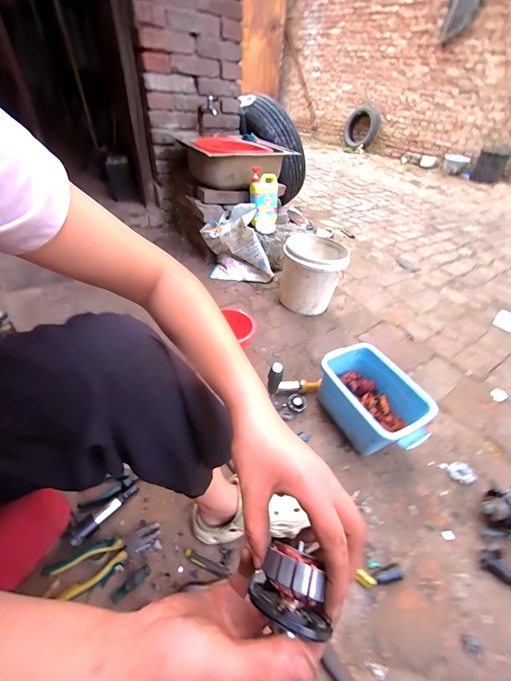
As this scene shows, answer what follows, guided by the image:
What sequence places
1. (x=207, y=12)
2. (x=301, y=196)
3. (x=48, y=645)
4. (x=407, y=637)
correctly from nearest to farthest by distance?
(x=48, y=645)
(x=407, y=637)
(x=207, y=12)
(x=301, y=196)

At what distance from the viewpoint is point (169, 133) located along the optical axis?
1205 mm

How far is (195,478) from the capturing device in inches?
14.78

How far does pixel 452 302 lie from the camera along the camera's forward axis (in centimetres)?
136.9

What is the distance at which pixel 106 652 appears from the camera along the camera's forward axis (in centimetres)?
17.1

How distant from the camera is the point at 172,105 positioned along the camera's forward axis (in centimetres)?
120.0

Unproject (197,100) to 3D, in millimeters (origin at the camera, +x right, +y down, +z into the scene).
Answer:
(-268, -1102, 1220)

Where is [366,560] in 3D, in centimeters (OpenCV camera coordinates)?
(22.6, 45.0, 54.1)

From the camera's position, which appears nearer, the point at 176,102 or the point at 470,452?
the point at 470,452

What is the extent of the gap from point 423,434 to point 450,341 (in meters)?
0.656

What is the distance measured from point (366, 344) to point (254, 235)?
69.8cm

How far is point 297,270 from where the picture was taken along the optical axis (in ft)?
3.351

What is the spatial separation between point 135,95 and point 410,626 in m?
1.977

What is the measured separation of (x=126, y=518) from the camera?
56.3 cm

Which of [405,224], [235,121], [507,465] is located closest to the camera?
[507,465]

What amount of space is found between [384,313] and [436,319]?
253 mm

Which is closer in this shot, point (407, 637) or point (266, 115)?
point (407, 637)

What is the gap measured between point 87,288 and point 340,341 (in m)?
1.084

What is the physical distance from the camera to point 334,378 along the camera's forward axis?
2.287ft

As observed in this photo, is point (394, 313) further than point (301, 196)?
No

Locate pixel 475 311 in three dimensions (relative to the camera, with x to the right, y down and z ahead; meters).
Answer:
(1.096, -0.145, 1.323)

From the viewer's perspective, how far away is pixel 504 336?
3.826 ft

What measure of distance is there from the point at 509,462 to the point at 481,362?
1.379 feet
